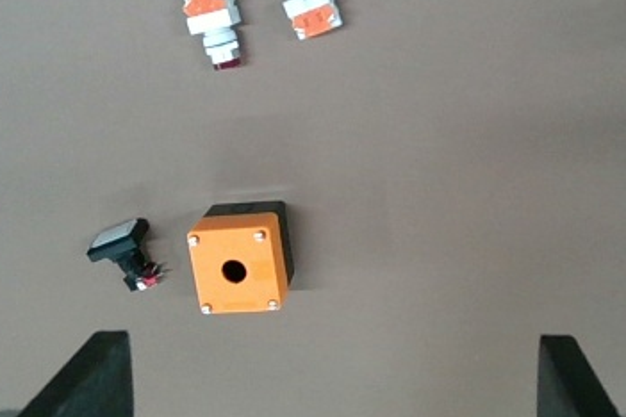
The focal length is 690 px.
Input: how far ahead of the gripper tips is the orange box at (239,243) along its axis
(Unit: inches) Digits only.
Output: 16.1
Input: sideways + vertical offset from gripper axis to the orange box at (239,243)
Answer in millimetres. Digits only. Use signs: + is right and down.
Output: -107, 84
